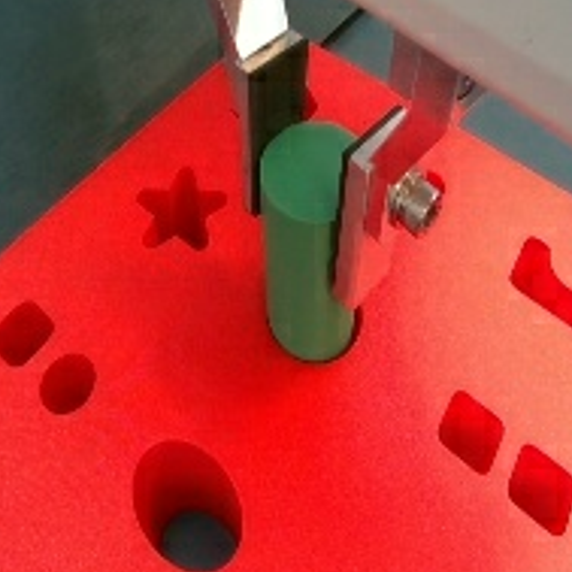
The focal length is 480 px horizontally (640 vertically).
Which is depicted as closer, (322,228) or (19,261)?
(322,228)

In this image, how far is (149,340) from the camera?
0.167 m

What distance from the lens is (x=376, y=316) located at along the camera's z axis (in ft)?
0.578

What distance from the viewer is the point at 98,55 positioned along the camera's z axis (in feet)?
0.774

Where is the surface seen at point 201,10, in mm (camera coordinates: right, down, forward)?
(-48, -117, 275)

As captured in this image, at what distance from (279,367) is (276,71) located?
0.072 metres

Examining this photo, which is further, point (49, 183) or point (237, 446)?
point (49, 183)

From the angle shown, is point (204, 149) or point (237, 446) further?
point (204, 149)

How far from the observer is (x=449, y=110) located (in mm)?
93

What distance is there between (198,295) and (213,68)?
110 mm

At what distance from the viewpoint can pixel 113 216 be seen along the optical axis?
0.635 ft

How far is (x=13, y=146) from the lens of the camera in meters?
0.210

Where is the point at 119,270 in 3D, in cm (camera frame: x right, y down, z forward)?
(-6.3, -0.4, 18.0)

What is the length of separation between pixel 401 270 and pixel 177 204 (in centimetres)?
9.9

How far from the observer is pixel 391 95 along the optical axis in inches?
9.54

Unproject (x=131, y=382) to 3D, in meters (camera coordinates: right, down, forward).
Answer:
(-0.052, 0.025, 0.158)

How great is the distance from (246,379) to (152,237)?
0.067 meters

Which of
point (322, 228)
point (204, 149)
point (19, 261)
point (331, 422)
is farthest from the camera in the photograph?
point (204, 149)

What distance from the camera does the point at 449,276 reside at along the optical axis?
187 millimetres

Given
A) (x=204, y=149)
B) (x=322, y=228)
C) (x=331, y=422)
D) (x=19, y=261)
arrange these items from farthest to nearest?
(x=204, y=149)
(x=19, y=261)
(x=331, y=422)
(x=322, y=228)

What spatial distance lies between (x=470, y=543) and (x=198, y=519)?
0.331 feet

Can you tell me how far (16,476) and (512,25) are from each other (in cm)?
15.3

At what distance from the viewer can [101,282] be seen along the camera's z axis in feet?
0.582
